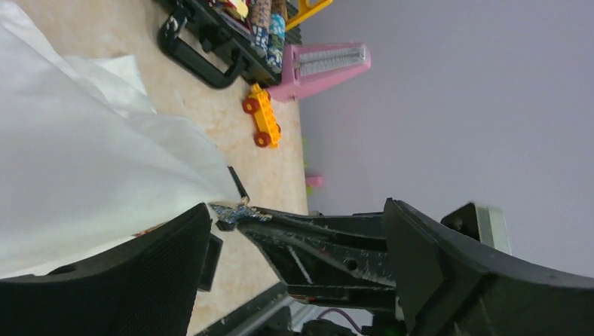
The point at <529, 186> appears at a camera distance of 63cm.
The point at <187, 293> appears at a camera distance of 11cm.
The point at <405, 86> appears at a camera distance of 73cm.
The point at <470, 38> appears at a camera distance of 67cm.
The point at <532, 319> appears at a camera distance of 5cm.
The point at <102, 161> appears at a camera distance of 25cm.
